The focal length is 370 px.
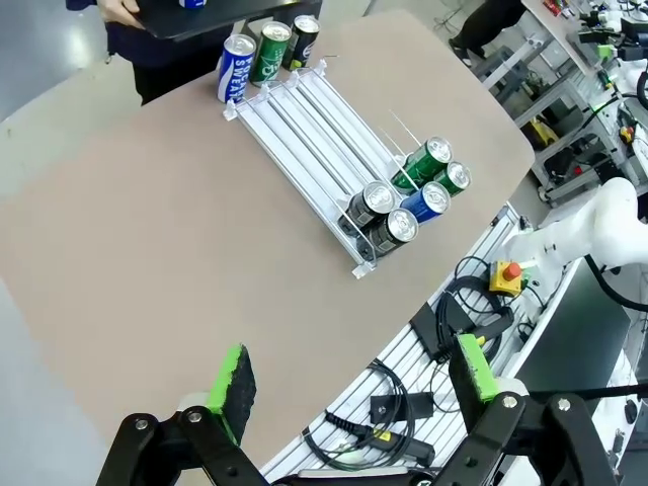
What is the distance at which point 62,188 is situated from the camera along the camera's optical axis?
490 mm

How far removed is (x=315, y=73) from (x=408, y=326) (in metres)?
0.581

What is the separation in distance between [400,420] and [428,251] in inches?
14.12

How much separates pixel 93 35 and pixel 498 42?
319.4 cm

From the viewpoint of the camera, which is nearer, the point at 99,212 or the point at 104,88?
the point at 99,212

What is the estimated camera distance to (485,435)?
7.8 cm

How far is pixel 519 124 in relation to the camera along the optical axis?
203.8 cm

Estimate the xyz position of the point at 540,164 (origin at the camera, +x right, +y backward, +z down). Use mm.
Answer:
(1434, -2098, -552)

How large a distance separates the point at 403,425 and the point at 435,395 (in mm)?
107

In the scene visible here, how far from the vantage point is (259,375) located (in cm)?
52.3

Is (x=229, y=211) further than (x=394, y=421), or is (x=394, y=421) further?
(x=394, y=421)

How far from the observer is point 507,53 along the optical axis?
200.0cm

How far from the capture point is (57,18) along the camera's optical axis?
1.452 meters

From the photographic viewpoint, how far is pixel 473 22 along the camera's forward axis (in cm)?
215.8

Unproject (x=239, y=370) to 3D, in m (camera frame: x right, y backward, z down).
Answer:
(-0.031, -0.126, 0.044)

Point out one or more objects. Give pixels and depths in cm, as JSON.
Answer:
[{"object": "tray", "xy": [201, 15], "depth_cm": 52.0}, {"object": "rack", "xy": [313, 133], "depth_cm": 66.3}]

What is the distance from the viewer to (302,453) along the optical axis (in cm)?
62.9

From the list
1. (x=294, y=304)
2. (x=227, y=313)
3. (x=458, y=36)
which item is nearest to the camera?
(x=227, y=313)
